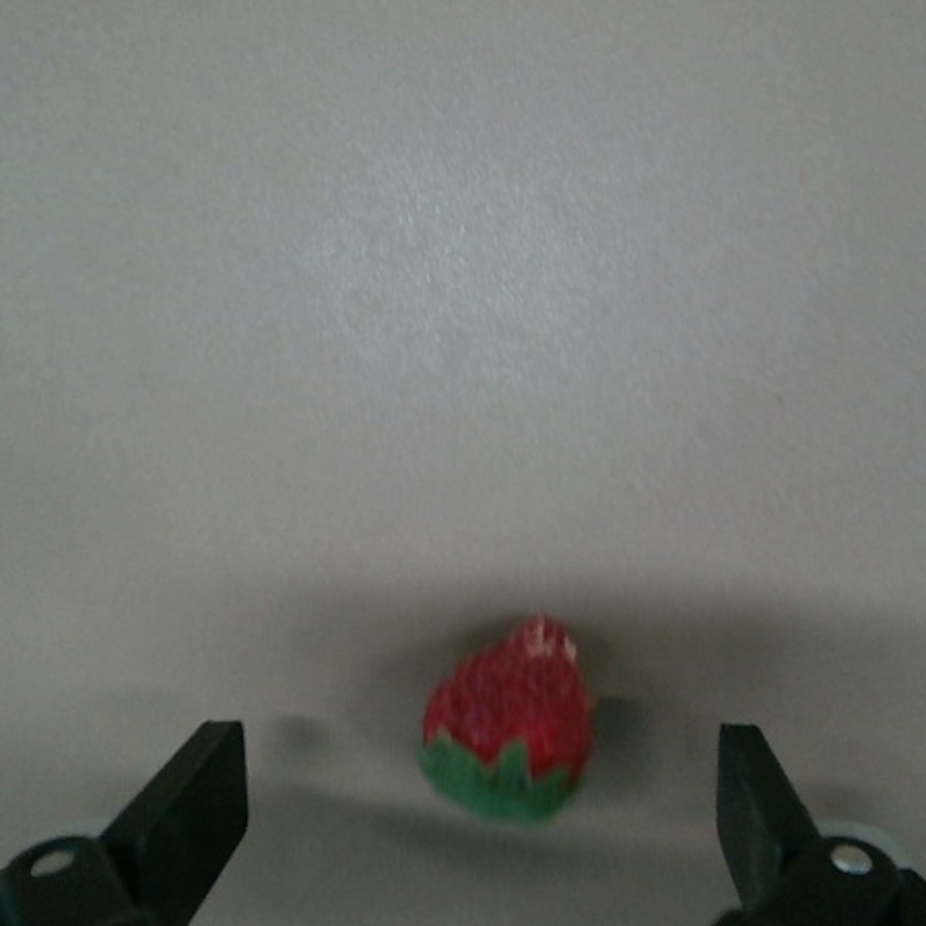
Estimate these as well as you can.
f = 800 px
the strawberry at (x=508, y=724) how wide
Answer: about 3.1 centimetres
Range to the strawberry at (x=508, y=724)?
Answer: about 13.8 centimetres
